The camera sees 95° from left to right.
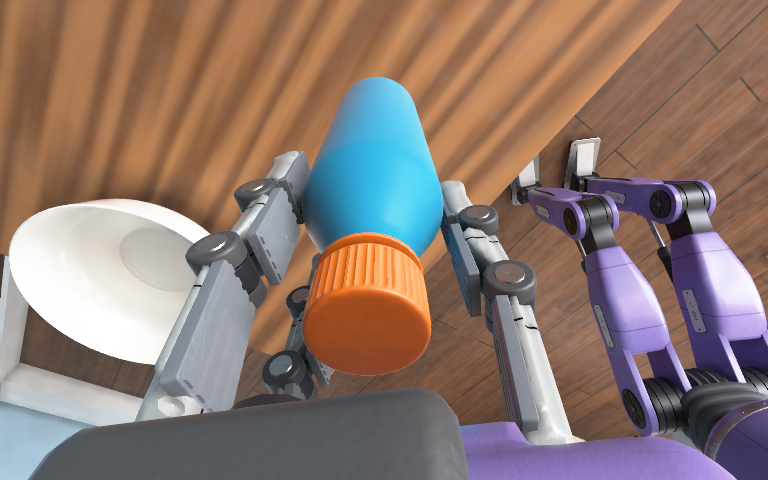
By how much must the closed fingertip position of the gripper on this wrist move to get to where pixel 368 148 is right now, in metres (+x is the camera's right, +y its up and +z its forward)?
(-0.004, 0.029, -0.034)

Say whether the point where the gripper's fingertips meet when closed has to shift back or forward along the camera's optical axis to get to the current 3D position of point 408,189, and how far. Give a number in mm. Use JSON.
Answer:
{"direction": "back", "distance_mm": 38}

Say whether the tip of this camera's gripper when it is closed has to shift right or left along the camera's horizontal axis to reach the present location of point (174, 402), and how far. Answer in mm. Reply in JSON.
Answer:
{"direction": "left", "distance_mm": 16}

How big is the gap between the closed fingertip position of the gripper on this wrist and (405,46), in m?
0.281

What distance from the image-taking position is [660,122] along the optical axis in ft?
3.876

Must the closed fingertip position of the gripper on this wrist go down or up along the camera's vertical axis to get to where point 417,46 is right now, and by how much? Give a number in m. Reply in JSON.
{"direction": "up", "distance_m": 0.194}

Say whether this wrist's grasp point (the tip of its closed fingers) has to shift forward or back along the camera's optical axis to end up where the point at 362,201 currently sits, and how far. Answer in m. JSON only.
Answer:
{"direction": "back", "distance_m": 0.045}

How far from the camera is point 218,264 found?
0.291 feet

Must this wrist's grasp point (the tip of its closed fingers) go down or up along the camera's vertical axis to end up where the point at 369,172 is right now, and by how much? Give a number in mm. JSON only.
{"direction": "up", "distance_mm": 20}

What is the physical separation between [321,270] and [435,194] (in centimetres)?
5.5

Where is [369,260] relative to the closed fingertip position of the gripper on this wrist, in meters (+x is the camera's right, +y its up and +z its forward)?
(-0.002, -0.007, -0.068)

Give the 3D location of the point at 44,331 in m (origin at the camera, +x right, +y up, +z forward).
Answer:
(-1.625, -0.438, 1.682)

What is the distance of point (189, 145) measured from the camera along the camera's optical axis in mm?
409

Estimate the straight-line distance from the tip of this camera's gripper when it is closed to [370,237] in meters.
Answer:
0.059

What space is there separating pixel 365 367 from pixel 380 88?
163 millimetres

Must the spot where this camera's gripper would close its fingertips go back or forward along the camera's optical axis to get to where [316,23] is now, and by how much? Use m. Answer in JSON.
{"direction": "forward", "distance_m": 0.190}

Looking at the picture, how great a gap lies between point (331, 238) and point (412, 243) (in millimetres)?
26

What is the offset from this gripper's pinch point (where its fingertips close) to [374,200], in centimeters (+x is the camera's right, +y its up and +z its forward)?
(-0.2, 1.0, -4.5)

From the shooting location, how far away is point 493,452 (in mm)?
42

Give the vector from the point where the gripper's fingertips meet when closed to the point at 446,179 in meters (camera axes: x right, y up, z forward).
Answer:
(0.079, 0.073, 0.284)
